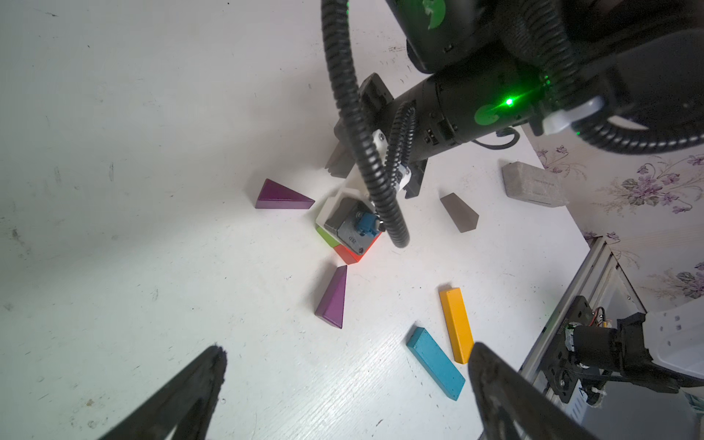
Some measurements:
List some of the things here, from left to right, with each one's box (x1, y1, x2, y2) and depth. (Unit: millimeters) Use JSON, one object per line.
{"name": "purple triangular block", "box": [255, 179, 315, 209], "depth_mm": 266}
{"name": "purple triangular block", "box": [315, 265, 348, 329], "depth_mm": 263}
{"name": "teal rectangular block", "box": [407, 327, 465, 401], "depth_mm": 313}
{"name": "yellow rectangular block", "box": [440, 289, 474, 364], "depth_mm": 342}
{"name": "gray block", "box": [440, 193, 479, 232], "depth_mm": 394}
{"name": "gray block", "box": [502, 162, 568, 207], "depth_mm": 470}

